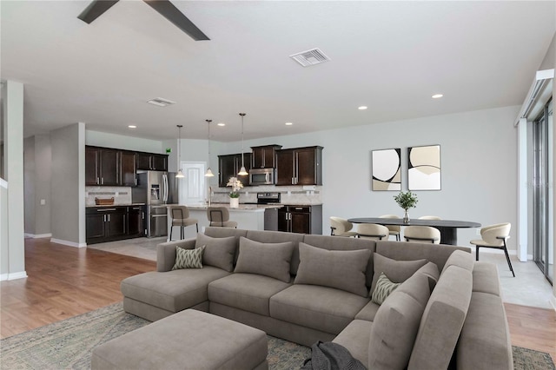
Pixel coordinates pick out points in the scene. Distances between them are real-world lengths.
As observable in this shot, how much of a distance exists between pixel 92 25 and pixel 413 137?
5.99 metres

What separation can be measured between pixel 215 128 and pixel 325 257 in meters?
5.69

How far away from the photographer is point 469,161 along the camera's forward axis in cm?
604

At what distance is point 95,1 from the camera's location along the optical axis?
2105 mm

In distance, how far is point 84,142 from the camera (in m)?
7.06

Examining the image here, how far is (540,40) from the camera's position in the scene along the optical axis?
316cm

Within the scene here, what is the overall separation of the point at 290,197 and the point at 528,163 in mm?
5100

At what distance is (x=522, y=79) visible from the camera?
4258 millimetres

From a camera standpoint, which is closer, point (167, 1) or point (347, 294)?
point (167, 1)

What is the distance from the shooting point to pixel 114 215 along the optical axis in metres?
7.68

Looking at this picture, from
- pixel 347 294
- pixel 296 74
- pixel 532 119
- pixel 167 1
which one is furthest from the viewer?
pixel 532 119

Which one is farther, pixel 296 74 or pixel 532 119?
pixel 532 119

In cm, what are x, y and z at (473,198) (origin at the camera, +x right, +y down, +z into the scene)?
(383, 26, 601)

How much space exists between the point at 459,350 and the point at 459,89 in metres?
4.52

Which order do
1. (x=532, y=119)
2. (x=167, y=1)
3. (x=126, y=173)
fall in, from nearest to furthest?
(x=167, y=1), (x=532, y=119), (x=126, y=173)

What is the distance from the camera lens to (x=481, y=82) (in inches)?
173

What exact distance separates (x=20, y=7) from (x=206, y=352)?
3113 millimetres

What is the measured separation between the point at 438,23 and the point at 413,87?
183 cm

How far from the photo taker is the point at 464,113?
6062mm

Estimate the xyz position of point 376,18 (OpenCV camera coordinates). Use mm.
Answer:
(875, -1477, 2730)

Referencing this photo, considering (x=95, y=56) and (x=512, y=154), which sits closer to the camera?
(x=95, y=56)

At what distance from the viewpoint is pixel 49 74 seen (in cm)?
404

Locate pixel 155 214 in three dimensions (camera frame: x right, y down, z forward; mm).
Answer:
(-3298, 781, 8250)
